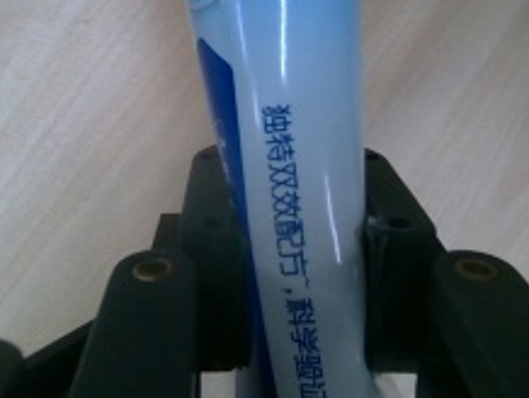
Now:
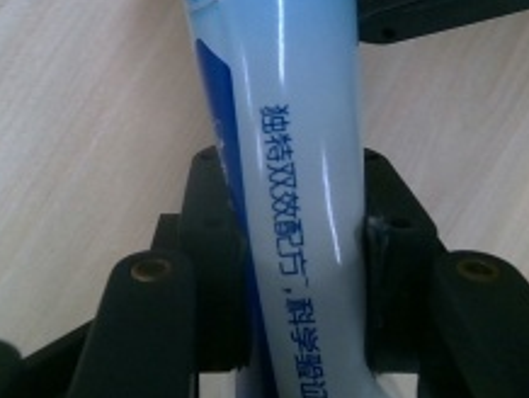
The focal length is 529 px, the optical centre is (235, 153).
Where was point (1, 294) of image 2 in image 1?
[78, 224]
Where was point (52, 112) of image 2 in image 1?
[147, 49]
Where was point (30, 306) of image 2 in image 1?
[104, 241]
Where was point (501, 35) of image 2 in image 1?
out of view
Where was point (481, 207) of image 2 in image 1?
out of view
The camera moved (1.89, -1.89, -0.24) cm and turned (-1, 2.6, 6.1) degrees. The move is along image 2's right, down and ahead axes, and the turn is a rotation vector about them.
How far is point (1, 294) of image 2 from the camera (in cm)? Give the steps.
Match in image 1: (78, 224)
Lens distortion: small
With the camera's turn undone = (78, 224) rotated by (1, -2.6, -6.1) degrees = (60, 233)
Disparity in y = 233 - 294 = -61 px
Pixels from centre = 233 - 153 = 80 px
Depth = (focal length * move down - pixels from centre * move ahead) / disparity = (529 * (-1.89) - 80 * (-0.24)) / (-61) = (-999.81 - (-19.2)) / (-61) = -980.61 / (-61) = 16.1 cm
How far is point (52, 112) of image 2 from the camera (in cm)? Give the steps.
Match in image 1: (147, 49)
Lens distortion: small
With the camera's turn undone = (147, 49) rotated by (1, -2.6, -6.1) degrees = (111, 50)
Disparity in y = 50 - 112 = -62 px
Pixels from centre = 50 - 153 = -103 px
Depth = (focal length * move down - pixels from centre * move ahead) / disparity = (529 * (-1.89) - (-103) * (-0.24)) / (-62) = (-999.81 - 24.72) / (-62) = -1024.53 / (-62) = 16.5 cm
